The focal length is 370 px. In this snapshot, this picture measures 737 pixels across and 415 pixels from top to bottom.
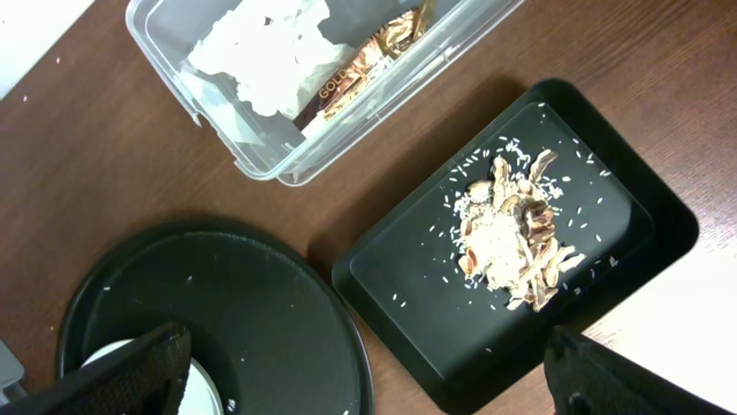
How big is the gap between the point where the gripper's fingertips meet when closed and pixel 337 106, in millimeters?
274

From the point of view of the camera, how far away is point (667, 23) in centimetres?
33.4

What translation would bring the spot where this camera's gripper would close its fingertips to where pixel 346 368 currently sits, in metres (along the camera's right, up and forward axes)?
(-0.020, -0.133, 0.291)

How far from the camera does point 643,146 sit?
340 millimetres

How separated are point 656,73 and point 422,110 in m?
0.213

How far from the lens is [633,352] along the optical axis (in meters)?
0.347

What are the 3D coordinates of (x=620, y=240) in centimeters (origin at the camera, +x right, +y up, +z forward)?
(23.5, -3.2, 34.2)

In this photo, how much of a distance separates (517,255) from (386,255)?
0.408 ft

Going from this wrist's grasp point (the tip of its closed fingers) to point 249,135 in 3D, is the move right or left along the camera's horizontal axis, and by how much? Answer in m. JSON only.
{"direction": "left", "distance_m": 0.102}

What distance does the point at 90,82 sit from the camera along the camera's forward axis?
16.73 inches

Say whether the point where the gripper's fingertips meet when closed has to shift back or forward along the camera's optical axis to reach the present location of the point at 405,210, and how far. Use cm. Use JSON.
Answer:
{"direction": "forward", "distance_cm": 27.6}

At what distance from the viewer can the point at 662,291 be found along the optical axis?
1.122 feet

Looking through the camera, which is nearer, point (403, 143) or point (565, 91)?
point (565, 91)

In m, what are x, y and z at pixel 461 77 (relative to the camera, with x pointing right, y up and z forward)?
(0.093, 0.125, 0.362)

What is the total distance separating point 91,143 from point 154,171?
0.088 meters

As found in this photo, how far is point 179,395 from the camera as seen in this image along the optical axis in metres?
0.091

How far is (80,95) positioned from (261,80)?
0.809ft

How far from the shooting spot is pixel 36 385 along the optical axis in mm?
447

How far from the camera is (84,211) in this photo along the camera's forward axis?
0.431 m

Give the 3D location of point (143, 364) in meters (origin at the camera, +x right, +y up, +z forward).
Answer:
(-0.045, -0.032, 0.076)

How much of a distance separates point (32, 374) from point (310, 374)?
34.9 cm

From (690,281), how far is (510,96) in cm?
23.6

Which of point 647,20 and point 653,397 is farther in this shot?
point 647,20

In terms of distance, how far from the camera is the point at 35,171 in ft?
1.444

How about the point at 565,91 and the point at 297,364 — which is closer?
the point at 565,91

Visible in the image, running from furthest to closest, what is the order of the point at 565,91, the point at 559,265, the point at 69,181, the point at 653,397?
the point at 69,181 > the point at 559,265 > the point at 565,91 > the point at 653,397

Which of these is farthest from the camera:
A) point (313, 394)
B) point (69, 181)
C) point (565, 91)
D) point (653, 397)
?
point (69, 181)
